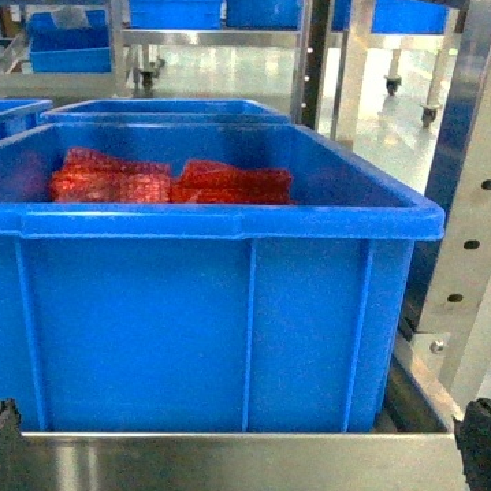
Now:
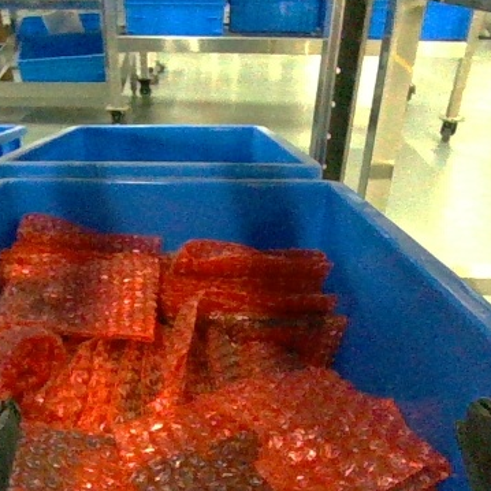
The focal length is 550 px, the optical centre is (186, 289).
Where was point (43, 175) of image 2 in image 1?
[80, 122]
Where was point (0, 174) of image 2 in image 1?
[49, 121]
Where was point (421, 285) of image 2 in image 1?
[336, 163]
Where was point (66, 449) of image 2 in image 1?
hidden
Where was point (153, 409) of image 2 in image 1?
hidden
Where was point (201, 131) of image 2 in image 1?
[200, 104]
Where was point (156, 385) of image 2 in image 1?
hidden
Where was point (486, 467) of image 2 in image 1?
on the gripper
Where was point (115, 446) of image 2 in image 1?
hidden
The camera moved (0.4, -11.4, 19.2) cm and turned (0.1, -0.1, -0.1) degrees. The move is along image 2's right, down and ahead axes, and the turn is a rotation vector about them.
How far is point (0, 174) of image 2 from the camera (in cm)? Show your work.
Match in image 1: (49, 121)
Lens distortion: small
With the camera's turn undone = (49, 121) rotated by (-0.1, 0.1, 0.1) degrees = (50, 122)
Shift in y = 122 - 174 = -52 px
Pixels from centre = 122 - 289 = -167 px
Depth = (focal length · move down - pixels from centre · move ahead) / shift = (550 · (-11.4) - (-167) · 19.2) / (-52) = (-6270 - (-3206.4)) / (-52) = -3063.6 / (-52) = 58.9 cm
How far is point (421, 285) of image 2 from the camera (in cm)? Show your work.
Match in image 1: (336, 163)
Lens distortion: small
With the camera's turn undone = (336, 163) rotated by (-0.1, 0.1, 0.1) degrees = (337, 164)
Shift in y = 164 - 285 = -121 px
Pixels from centre = 164 - 289 = -125 px
Depth = (focal length · move down - pixels from centre · move ahead) / shift = (550 · (-11.4) - (-125) · 19.2) / (-121) = (-6270 - (-2400)) / (-121) = -3870 / (-121) = 32.0 cm
